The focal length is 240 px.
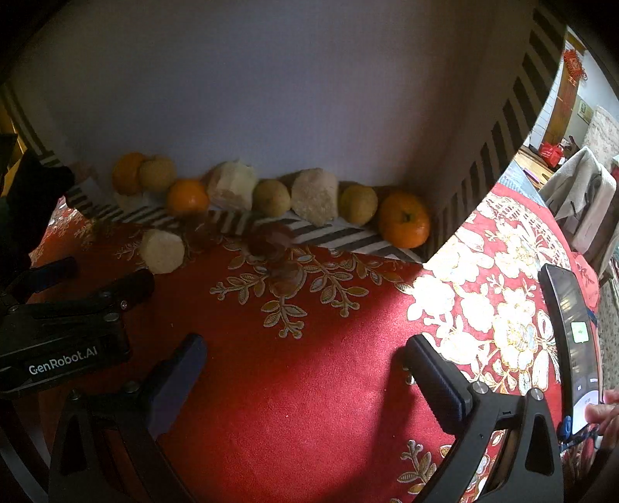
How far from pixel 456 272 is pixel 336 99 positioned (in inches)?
5.29

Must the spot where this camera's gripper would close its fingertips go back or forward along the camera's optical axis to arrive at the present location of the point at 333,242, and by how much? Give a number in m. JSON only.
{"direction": "forward", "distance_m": 0.024}

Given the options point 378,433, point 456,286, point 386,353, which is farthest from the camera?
point 456,286

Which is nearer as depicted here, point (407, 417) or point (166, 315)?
point (407, 417)

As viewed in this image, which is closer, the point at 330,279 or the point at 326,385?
the point at 326,385

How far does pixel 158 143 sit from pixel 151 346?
0.139m

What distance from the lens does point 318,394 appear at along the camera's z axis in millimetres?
100

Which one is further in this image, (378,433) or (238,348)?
(238,348)

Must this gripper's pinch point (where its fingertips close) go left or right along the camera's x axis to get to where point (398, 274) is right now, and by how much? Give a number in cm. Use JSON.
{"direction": "right", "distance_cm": 5.7}

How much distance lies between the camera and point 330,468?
0.078 meters

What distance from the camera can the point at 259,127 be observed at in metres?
0.126

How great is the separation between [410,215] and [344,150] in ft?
0.185

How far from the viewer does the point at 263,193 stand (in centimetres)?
14.6

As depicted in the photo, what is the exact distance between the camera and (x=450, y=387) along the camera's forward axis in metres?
0.064

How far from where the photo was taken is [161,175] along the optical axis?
13.8 cm

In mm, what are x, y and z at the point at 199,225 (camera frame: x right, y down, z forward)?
(-69, -27, 143)

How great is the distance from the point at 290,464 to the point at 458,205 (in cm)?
15.4

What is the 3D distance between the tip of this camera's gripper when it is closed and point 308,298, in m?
0.019

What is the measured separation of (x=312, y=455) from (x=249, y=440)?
1.16 inches

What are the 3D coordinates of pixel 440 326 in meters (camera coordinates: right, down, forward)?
(0.077, 0.034, 0.118)

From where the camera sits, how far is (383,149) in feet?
0.418

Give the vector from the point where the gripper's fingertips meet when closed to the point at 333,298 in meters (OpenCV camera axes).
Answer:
(0.014, -0.019, 0.001)

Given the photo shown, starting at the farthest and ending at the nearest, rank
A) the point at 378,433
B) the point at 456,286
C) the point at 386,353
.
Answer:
1. the point at 456,286
2. the point at 386,353
3. the point at 378,433

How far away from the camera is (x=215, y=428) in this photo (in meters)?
0.087

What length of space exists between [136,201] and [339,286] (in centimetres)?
18.4

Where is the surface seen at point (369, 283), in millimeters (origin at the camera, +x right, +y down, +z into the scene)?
(37, 10, 136)

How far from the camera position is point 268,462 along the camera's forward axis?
0.079 meters
